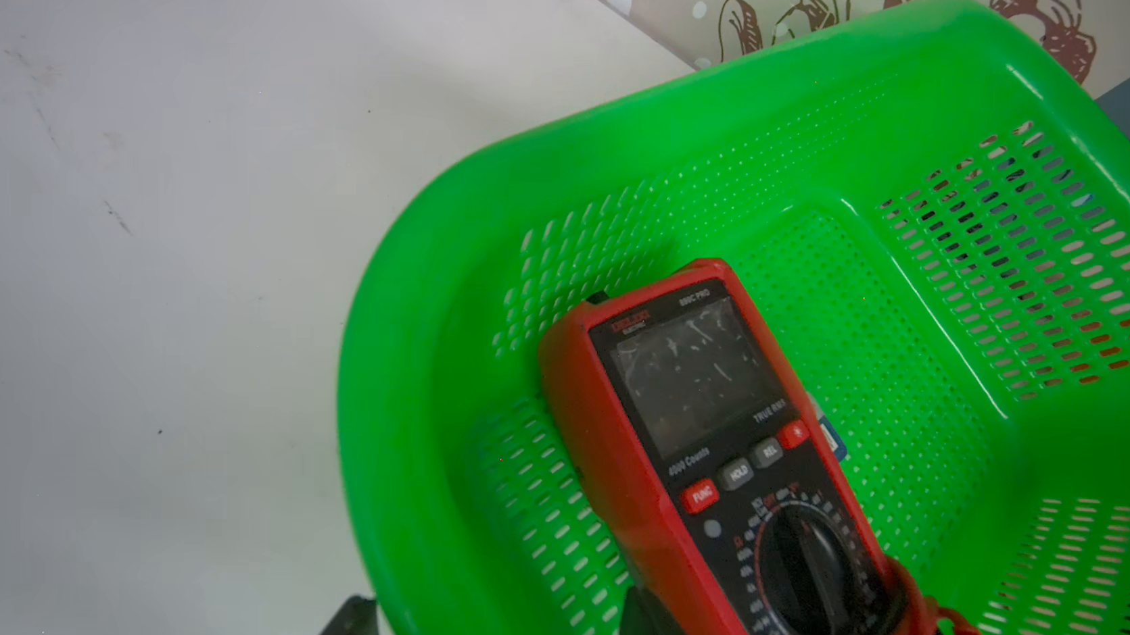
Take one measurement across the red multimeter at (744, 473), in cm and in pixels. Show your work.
Real size: about 8.0 cm
Endpoints: (616, 536), (822, 436)
Size in the image = sqrt((822 - 616)^2 + (536 - 436)^2) = 229 px
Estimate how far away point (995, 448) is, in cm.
25.9
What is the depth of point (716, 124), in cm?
13.7
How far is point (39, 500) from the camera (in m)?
0.14
